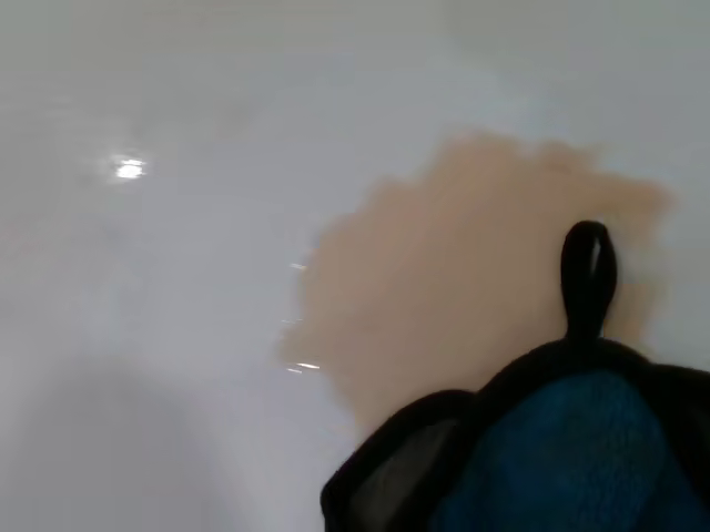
Q1. How far from the camera would you say the spot at (493, 178) is? Use cm. Digits only.
A1. 21.1

Q2. distance camera the spot at (120, 377)
Use cm. Digits only.
A2. 22.0

Q3. What's the z-distance of the spot at (155, 406) from the camera? Use cm. Digits only.
A3. 21.7

Q4. Please compute the straight-line distance between the spot at (120, 377) and the spot at (41, 193). Use cm. Digits only.
A4. 7.1

Q5. Quick one: depth of the spot at (460, 238)? Use cm. Digits only.
A5. 21.0

Q6. what depth is the spot at (365, 48) at
Use cm. Digits only.
A6. 22.5

Q7. Could you estimate how far the spot at (41, 193) is from the camera? Use cm. Digits only.
A7. 23.5

Q8. Please report the distance between the lens and the spot at (524, 326). Use cm. Digits only.
A8. 20.2

